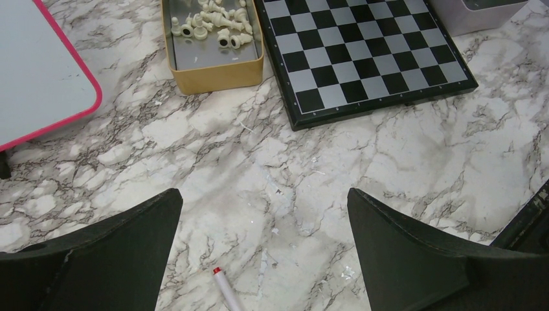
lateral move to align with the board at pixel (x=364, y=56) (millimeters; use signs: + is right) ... 135
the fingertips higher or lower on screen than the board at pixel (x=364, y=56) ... lower
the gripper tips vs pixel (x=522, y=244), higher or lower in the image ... higher
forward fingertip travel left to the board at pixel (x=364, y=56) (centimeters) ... 28.5
